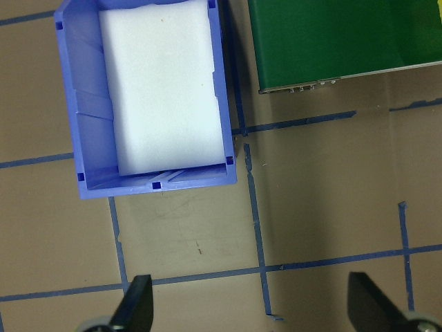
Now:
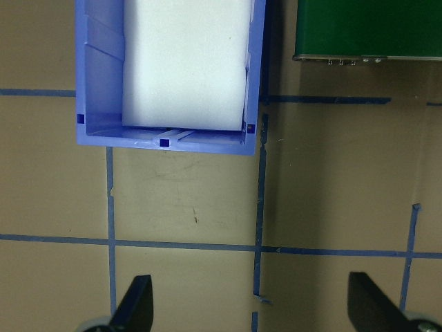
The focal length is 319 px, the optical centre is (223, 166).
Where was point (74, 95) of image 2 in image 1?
[73, 157]
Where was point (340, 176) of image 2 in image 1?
[324, 188]
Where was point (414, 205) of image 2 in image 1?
[399, 204]
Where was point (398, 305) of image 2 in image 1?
[405, 302]
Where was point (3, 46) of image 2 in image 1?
[7, 124]
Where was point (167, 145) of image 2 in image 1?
[159, 187]
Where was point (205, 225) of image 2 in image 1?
[209, 255]
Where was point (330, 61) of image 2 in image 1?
[291, 89]
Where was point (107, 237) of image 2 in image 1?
[120, 281]
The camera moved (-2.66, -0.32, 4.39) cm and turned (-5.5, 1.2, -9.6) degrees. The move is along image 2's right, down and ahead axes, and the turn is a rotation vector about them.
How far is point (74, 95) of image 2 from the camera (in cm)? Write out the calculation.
In image 1: (73, 157)
Lens distortion: small
Without the rotation = (73, 157) rotated by (5.5, -1.2, 9.6) degrees = (69, 100)
Disparity in x = 69 - 74 = -5 px, too small to triangulate
Depth ≈ 49.8 cm
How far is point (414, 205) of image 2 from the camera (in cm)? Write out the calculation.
In image 1: (399, 204)
Lens distortion: small
Without the rotation = (399, 204) rotated by (5.5, -1.2, 9.6) degrees = (383, 201)
Disparity in x = 383 - 414 = -31 px
Pixels from centre = 383 - 223 = 160 px
Depth = (focal length * move right - pixels from centre * move ahead) / disparity = (319 * (-2.66) - 160 * 4.39) / (-31) = (-848.54 - 702.4) / (-31) = -1550.94 / (-31) = 50.0 cm
